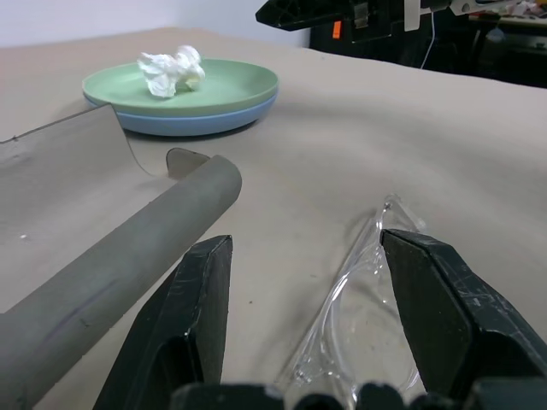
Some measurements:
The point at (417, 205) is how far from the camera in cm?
22.6 cm
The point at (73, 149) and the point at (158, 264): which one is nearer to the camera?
The point at (158, 264)
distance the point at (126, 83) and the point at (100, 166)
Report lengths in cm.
17.0 cm
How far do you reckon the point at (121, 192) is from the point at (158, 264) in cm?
9.6 cm
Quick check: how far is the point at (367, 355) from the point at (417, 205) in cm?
12.1 cm
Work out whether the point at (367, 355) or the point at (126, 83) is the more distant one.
The point at (126, 83)
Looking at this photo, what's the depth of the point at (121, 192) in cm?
22.0 cm
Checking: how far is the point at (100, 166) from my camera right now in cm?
22.0 cm
